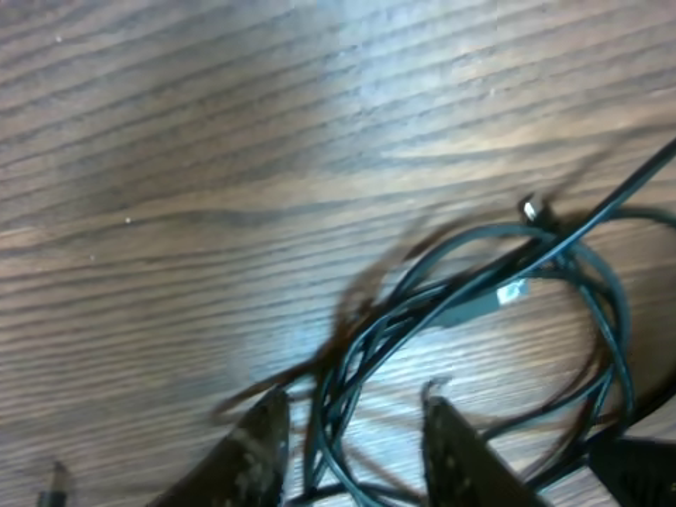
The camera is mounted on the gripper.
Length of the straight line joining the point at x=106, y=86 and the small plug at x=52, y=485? 16.6 centimeters
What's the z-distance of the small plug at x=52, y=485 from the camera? 19.8 centimeters
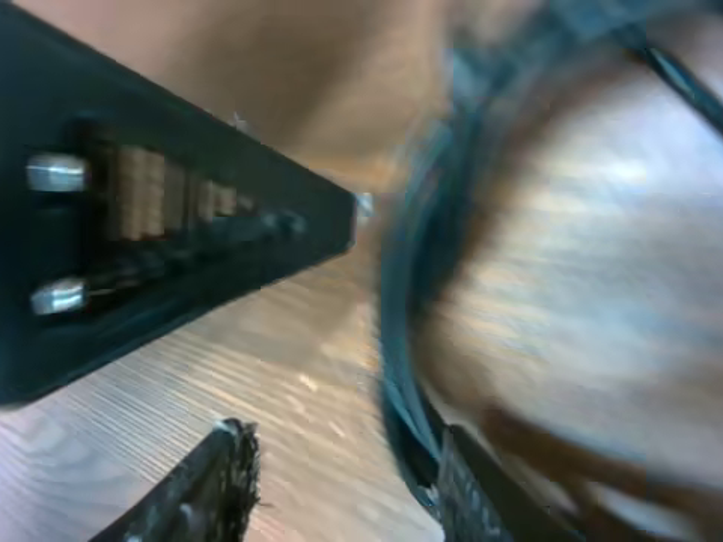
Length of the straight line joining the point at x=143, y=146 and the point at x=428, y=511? 13.4 centimeters
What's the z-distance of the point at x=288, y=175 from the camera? 10.5 centimeters
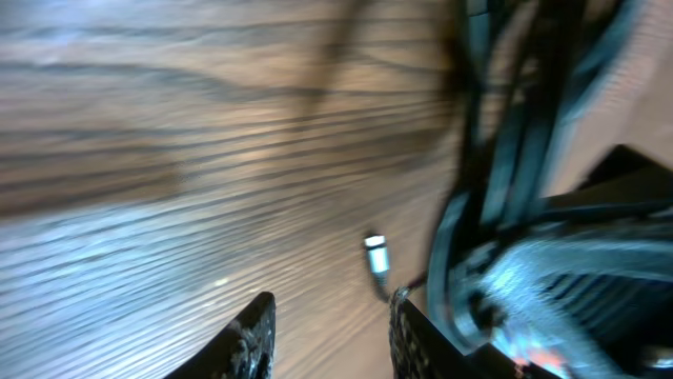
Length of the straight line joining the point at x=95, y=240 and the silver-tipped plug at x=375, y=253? 14.6 centimeters
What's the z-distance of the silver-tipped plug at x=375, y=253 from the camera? 20.4 centimeters
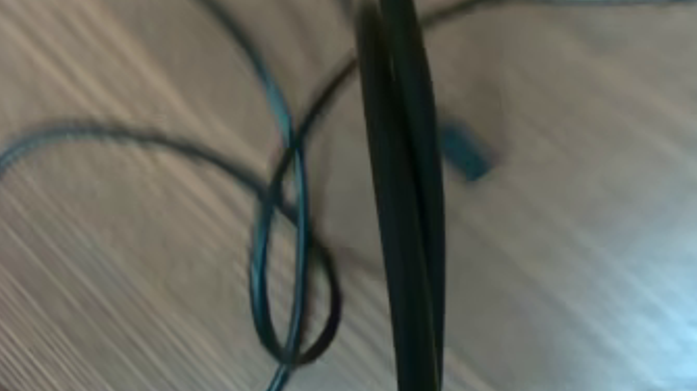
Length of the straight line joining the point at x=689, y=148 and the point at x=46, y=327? 26.9 centimeters
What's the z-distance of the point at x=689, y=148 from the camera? 23.3 centimeters
